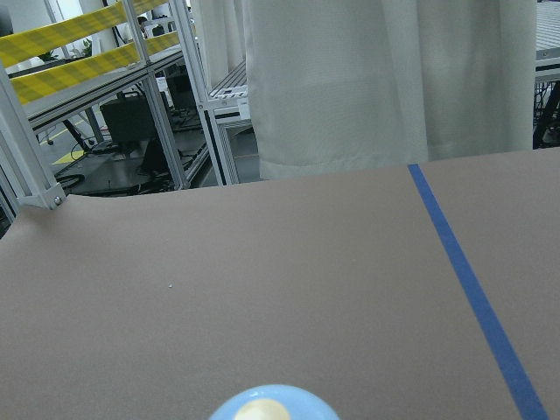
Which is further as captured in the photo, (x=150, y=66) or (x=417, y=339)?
(x=150, y=66)

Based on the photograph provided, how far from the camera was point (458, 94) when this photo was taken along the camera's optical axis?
91.3 centimetres

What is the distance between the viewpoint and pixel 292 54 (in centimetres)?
89.6

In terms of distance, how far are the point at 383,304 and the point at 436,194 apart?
0.459ft

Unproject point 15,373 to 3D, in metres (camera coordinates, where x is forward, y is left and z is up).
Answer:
(0.243, 0.159, -0.097)

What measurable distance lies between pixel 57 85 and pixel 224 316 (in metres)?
1.529

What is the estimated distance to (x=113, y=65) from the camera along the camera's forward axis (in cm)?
183.3

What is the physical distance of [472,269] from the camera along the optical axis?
0.821 feet

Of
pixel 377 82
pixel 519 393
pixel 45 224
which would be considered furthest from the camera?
pixel 377 82

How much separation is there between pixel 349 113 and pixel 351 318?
0.785 meters

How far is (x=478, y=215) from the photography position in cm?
30.2

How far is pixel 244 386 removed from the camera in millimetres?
206

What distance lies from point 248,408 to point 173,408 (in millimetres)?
43

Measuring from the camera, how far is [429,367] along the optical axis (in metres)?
0.195

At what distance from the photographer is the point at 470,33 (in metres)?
0.848

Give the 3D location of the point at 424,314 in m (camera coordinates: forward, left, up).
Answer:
(0.226, -0.081, -0.057)

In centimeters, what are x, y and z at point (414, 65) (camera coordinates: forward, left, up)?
(81.8, -27.1, 29.5)

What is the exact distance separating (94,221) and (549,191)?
408mm

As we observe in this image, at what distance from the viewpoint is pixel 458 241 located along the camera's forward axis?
277 mm

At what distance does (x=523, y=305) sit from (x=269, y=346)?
0.139 m

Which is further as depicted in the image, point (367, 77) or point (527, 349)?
point (367, 77)

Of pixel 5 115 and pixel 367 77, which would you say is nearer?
pixel 5 115

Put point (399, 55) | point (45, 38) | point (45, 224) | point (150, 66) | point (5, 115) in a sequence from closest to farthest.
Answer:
1. point (5, 115)
2. point (45, 224)
3. point (399, 55)
4. point (45, 38)
5. point (150, 66)
